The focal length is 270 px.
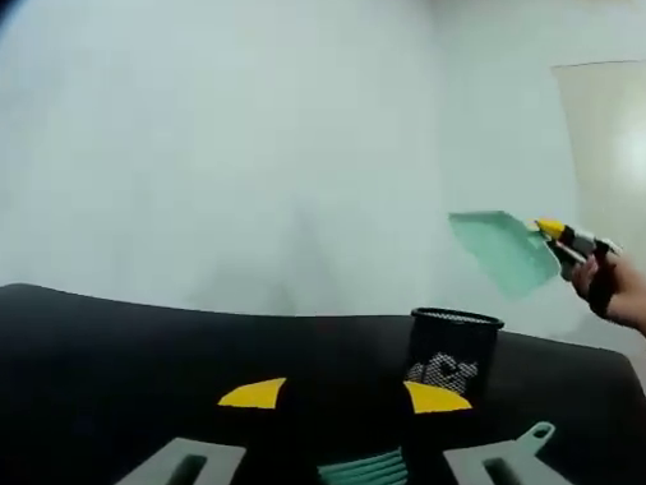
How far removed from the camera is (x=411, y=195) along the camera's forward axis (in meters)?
0.847

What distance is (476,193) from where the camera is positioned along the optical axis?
2.572ft

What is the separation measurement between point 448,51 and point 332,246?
106.5 cm

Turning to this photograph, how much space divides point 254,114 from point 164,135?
214 millimetres

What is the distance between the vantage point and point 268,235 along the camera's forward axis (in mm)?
603

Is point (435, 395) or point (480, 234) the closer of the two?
point (435, 395)

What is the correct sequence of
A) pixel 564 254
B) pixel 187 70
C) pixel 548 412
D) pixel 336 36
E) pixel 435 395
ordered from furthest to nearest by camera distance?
pixel 336 36 > pixel 187 70 > pixel 564 254 > pixel 548 412 > pixel 435 395

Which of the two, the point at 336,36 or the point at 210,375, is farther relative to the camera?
the point at 336,36

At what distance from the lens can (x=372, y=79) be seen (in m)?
0.747

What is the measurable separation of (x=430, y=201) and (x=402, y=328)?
0.506 m

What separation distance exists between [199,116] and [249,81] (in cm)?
15.2

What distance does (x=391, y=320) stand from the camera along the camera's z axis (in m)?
0.691

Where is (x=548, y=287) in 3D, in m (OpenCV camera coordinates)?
(0.607, 0.114, 0.535)

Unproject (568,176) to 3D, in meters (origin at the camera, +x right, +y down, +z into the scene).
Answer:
(0.685, -0.204, 0.508)

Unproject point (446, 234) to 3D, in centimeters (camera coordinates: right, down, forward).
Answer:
(42.5, -3.3, 86.8)

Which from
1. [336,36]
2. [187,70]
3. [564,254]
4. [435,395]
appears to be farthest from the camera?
[336,36]

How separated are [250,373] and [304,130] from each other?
564 mm

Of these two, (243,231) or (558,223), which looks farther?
(243,231)

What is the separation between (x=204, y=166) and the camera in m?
0.516

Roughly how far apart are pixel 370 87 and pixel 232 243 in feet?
2.045

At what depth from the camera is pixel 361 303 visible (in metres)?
0.755

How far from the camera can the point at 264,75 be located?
56.5cm

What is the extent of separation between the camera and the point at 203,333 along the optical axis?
365mm
